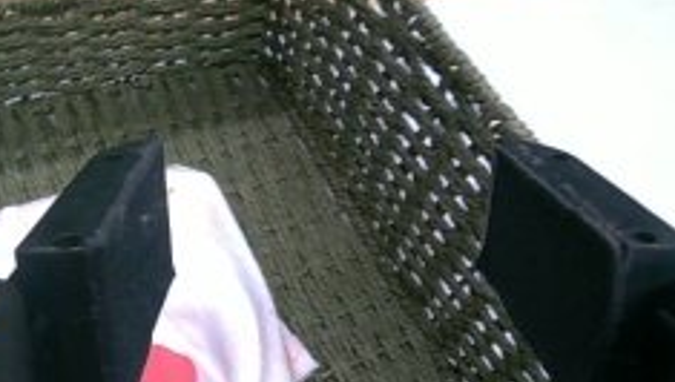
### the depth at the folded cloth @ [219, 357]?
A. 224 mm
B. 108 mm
A. 224 mm

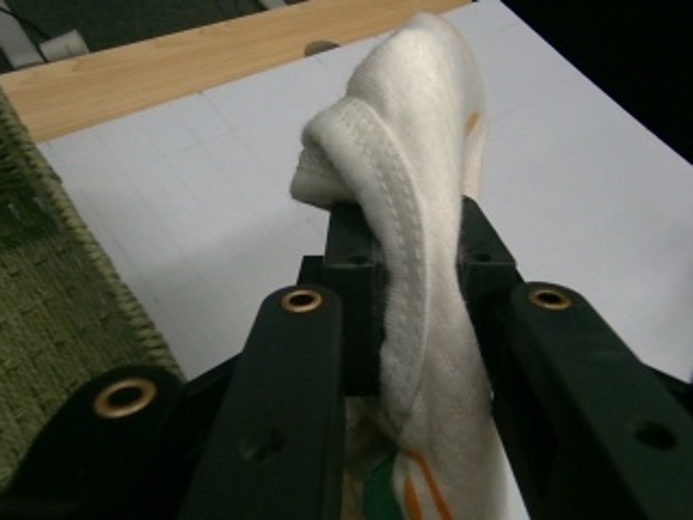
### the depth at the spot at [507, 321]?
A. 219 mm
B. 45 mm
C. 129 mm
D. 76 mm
D. 76 mm

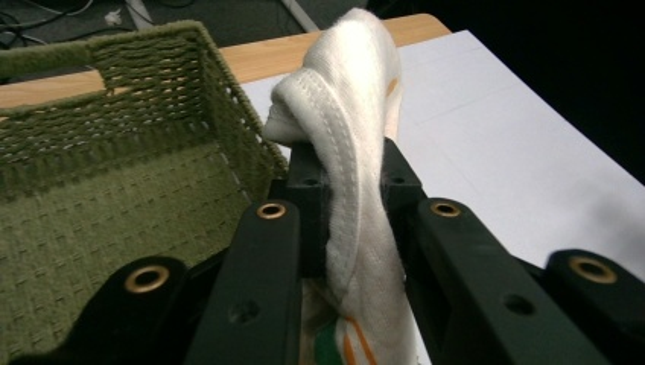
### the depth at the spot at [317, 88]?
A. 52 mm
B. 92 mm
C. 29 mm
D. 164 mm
B. 92 mm

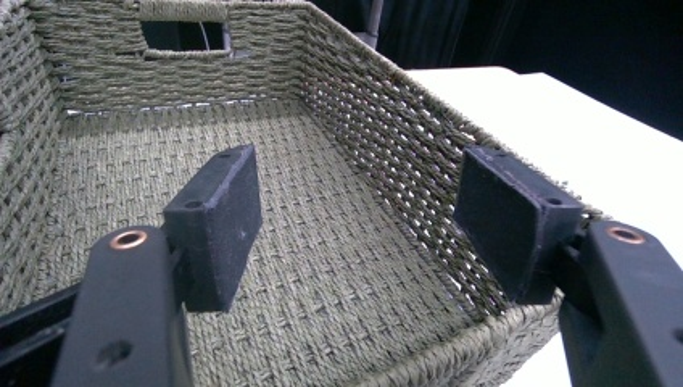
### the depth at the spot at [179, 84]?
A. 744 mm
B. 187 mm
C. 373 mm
C. 373 mm

